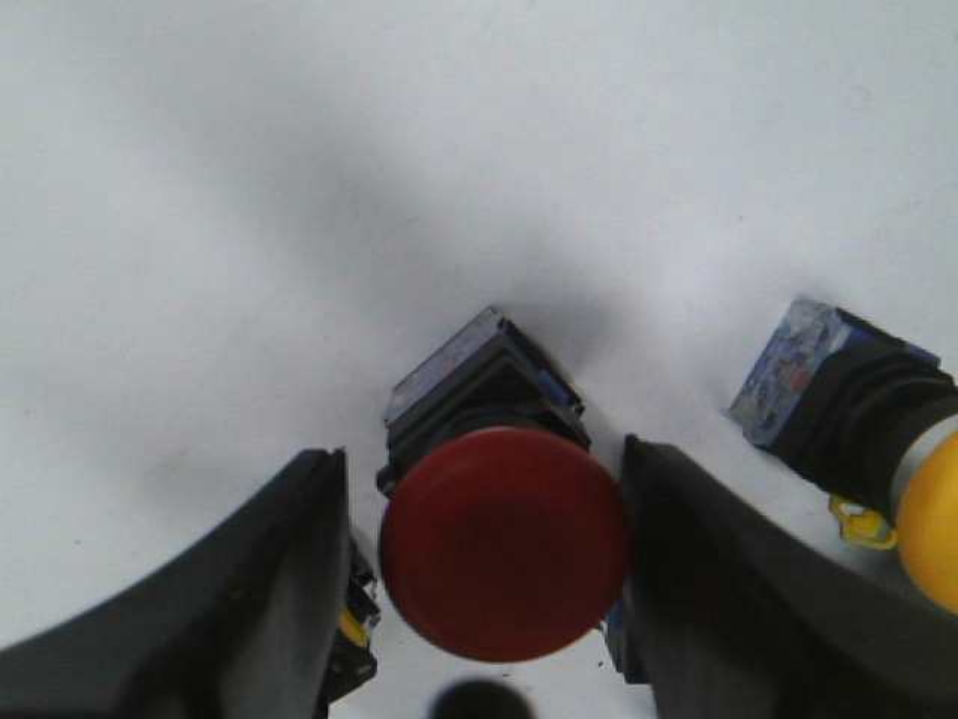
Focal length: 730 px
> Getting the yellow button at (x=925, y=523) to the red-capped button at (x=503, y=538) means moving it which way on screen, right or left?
left
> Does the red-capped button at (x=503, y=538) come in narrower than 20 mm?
nope
